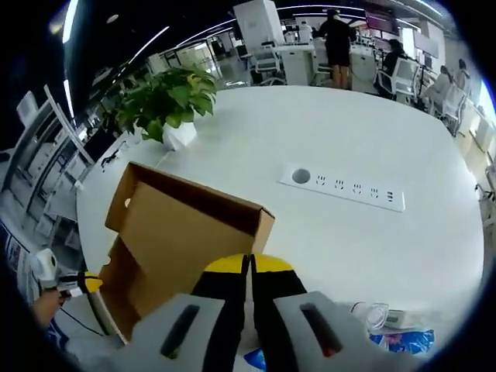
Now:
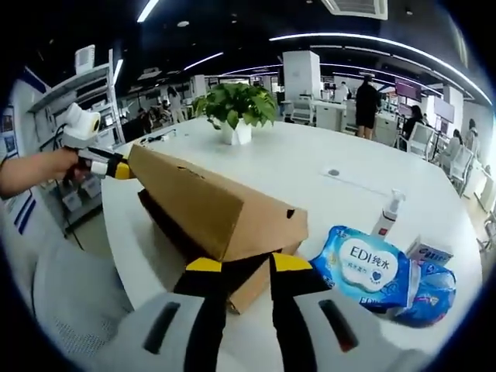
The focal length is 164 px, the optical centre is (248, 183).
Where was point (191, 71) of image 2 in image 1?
[144, 54]
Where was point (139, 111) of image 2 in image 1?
[104, 116]
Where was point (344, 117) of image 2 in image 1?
[314, 58]
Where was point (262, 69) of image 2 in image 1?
[216, 28]
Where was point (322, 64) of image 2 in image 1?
[279, 9]
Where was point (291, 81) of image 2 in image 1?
[249, 33]
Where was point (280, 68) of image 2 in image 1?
[234, 23]
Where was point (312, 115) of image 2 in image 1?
[278, 62]
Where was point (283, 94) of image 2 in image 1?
[244, 47]
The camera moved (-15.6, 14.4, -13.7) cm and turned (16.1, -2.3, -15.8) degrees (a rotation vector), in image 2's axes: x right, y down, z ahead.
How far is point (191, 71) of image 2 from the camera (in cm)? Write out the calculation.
Same point in image 1: (144, 54)
Lens distortion: too large to triangulate
Depth ~ 520.8 cm
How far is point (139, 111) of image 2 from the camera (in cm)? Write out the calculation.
Same point in image 1: (104, 116)
Lens distortion: too large to triangulate
Depth ~ 468.8 cm
